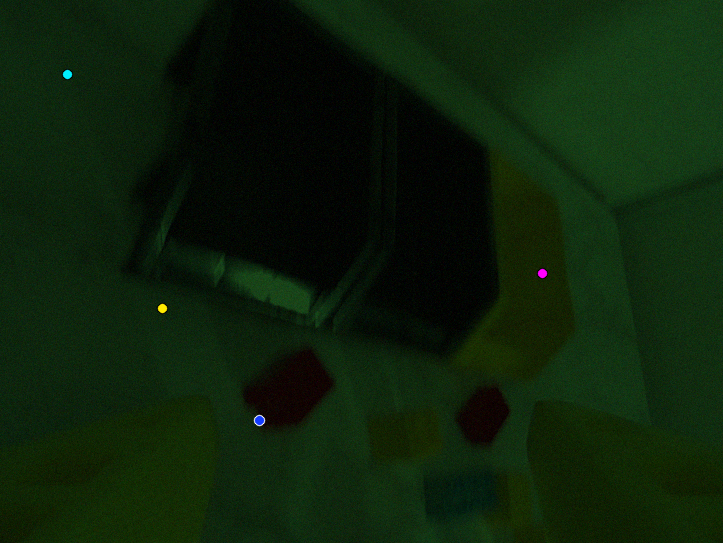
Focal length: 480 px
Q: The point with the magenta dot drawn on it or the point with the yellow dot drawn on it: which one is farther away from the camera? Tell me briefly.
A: My answer is the point with the magenta dot drawn on it.
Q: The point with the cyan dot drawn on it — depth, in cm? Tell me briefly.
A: Looks like 26.3 cm.
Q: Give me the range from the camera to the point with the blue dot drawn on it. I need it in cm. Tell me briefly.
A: About 28.0 cm.
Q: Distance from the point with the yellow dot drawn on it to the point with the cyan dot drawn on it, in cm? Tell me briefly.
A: Close to 13.9 cm.
